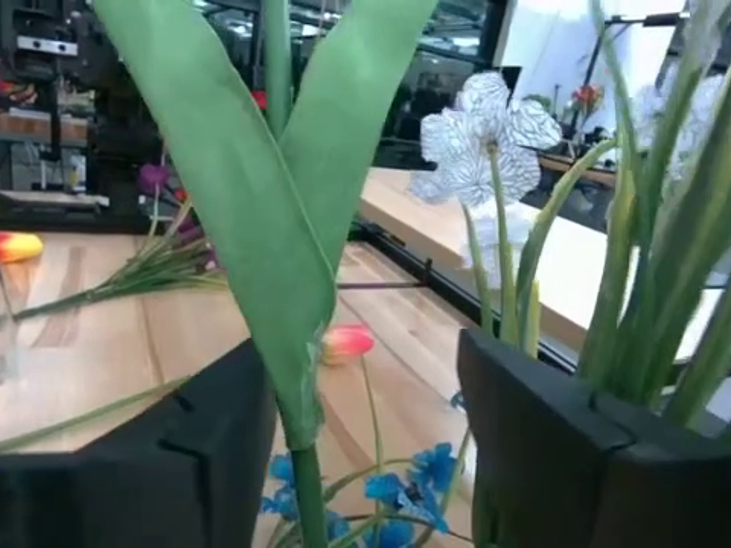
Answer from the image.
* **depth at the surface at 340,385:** 40.2 cm.
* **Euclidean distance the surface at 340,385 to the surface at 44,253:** 36.6 cm.
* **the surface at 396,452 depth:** 34.0 cm.
